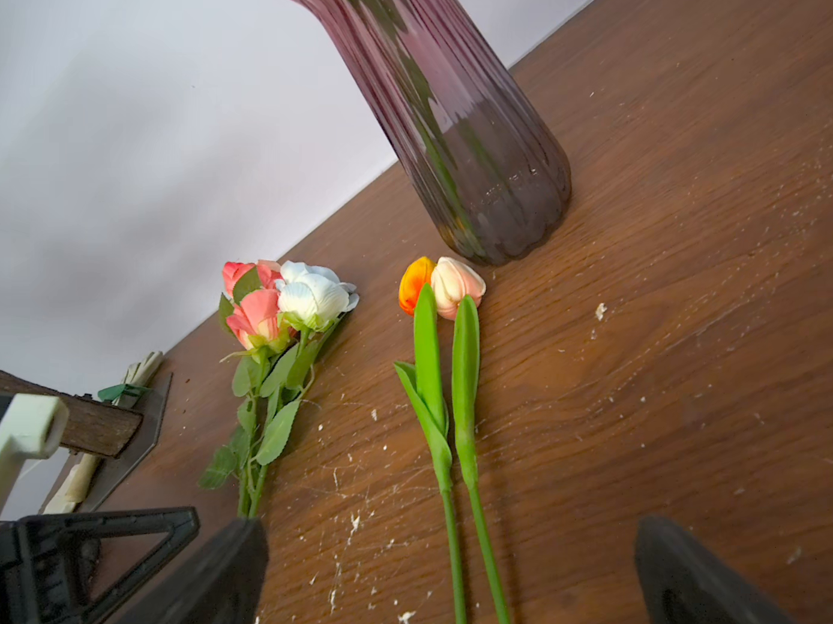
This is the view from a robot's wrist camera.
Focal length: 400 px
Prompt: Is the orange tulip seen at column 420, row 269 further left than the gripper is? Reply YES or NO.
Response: YES.

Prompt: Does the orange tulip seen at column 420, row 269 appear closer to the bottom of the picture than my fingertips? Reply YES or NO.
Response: NO.

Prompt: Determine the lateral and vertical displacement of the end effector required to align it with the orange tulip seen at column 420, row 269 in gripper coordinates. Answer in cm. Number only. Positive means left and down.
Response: (1.5, 2.4)

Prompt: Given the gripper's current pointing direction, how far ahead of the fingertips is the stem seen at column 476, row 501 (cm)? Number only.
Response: 7.4

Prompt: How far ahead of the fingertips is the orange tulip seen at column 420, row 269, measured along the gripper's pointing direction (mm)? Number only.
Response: 232

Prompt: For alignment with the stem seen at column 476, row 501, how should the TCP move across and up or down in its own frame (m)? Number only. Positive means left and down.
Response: (-0.016, 0.074)

